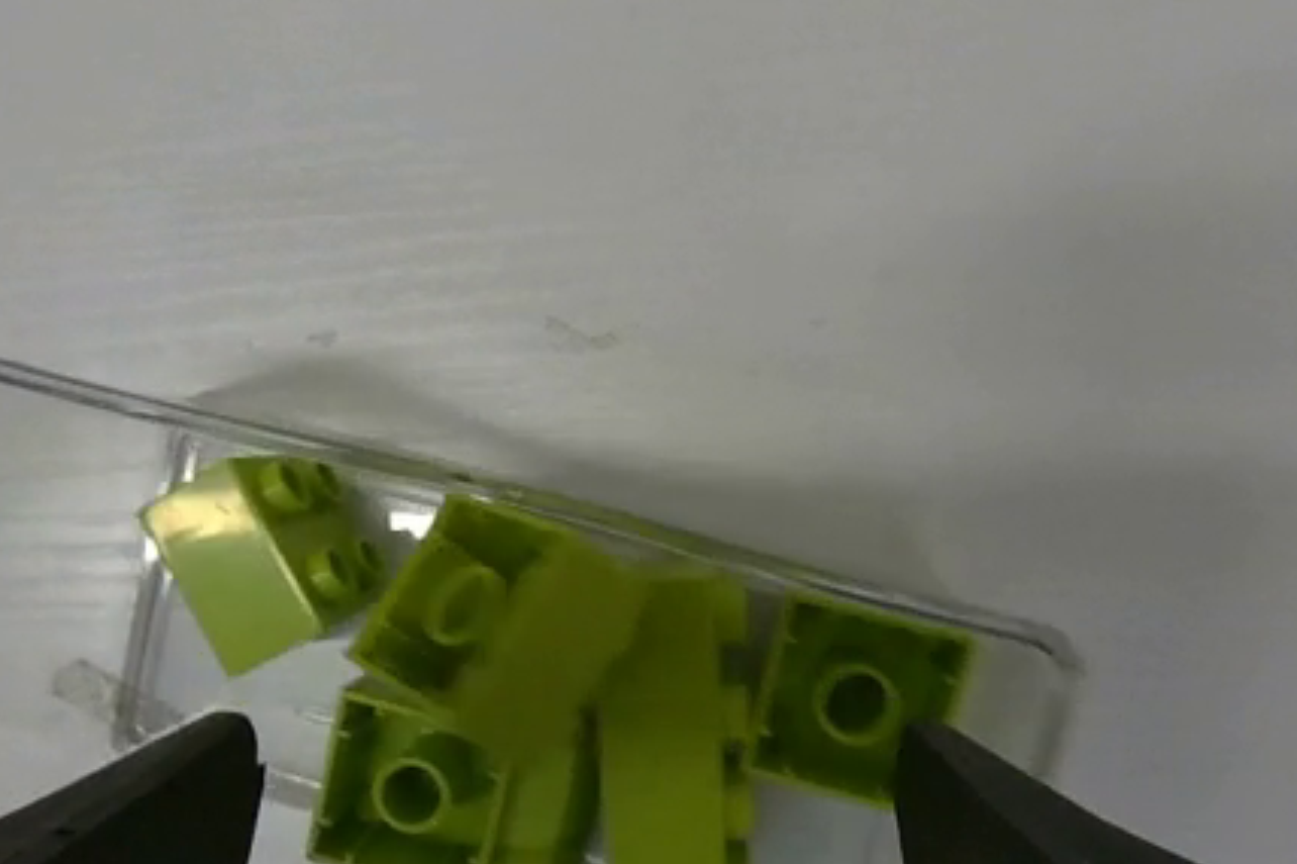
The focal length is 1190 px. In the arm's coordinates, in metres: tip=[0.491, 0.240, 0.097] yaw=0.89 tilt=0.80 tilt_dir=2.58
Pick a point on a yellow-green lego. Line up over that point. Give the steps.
Yellow-green lego: pixel (271, 559)
Going straight down, the gripper lands at: (614, 695)
Gap right in the picture ≈ -0.055 m
Gap up in the picture ≈ 0.021 m
Picture right, in the arm's axes = (cos(yaw), sin(yaw)) = (cos(0.89), sin(0.89)) = (0.629, 0.777)
Picture up, in the arm's axes = (-sin(yaw), cos(yaw)) = (-0.777, 0.629)
Move = gap right × picture right + gap up × picture up = -0.055 × (0.629, 0.777) + 0.021 × (-0.777, 0.629) = (-0.051, -0.030) m
Goal = tip + move = (0.491, 0.240) + (-0.051, -0.030) = (0.440, 0.210) m
Distance to move = √((-0.051)² + (-0.030)²) = 0.059 m
Lined up before the move (within 0.02 m)? 0.059 ≥ 0.02, so no
